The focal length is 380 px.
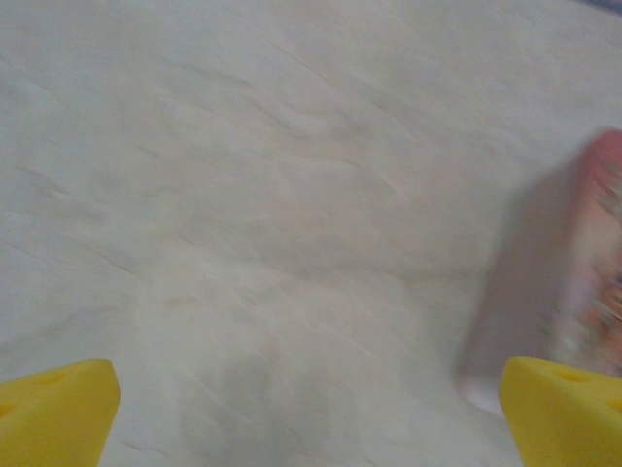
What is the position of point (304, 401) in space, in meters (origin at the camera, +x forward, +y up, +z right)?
(0.234, -0.102, 0.000)

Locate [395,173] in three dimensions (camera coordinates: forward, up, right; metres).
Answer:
(0.299, 0.048, 0.070)

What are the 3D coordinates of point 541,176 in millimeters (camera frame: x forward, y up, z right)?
(318, 49, 199)

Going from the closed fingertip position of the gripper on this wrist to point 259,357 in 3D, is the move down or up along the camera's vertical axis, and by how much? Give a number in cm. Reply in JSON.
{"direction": "down", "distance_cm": 4.2}

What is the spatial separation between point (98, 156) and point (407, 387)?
0.265 metres

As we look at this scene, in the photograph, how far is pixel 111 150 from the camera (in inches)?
10.75

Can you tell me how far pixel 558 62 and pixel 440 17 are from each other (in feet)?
0.404

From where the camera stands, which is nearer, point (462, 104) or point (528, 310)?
point (528, 310)

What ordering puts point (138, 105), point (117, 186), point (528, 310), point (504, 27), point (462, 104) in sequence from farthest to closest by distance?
point (504, 27) > point (462, 104) > point (138, 105) > point (117, 186) > point (528, 310)

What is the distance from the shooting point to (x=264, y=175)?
28.3 centimetres

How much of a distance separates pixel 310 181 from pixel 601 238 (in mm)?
181

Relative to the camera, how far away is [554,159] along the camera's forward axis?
0.326m

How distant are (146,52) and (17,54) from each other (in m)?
0.093

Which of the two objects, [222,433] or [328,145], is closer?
[222,433]

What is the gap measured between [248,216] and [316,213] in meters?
0.049

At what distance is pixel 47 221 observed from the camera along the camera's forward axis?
24.9 centimetres

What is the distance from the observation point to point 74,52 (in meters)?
0.297

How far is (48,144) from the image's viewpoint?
10.55 inches

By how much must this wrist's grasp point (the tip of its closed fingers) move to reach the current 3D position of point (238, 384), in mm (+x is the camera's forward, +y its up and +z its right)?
(139, -56, -42)

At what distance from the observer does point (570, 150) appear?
33.2 centimetres

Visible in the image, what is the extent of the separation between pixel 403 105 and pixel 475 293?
16.4 cm

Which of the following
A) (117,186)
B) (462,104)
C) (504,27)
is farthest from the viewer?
(504,27)

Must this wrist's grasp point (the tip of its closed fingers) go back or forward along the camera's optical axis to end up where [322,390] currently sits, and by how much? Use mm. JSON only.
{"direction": "forward", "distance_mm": 145}

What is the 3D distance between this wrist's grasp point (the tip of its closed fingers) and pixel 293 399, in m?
0.155

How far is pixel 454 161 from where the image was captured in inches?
12.23

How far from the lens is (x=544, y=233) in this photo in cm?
24.1
